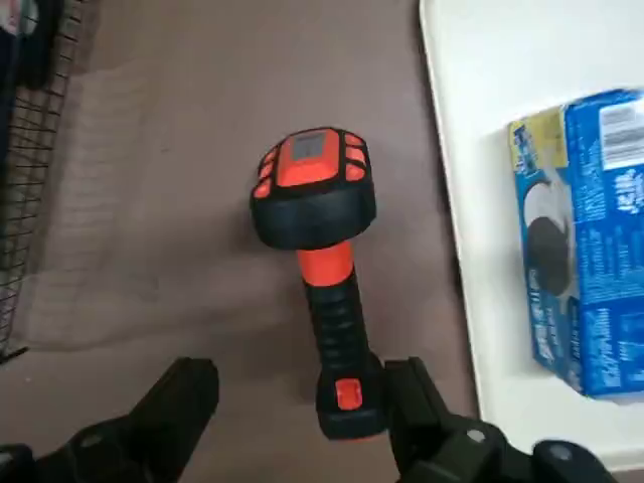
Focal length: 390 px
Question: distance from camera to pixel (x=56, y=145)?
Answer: Around 0.292m.

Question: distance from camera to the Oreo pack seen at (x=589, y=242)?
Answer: Around 0.220m.

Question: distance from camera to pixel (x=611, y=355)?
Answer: Around 0.229m.

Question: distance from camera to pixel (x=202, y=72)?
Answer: Around 0.275m.

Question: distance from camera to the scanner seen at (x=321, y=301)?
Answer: Around 0.221m.

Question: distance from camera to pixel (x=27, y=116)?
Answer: Around 0.285m.

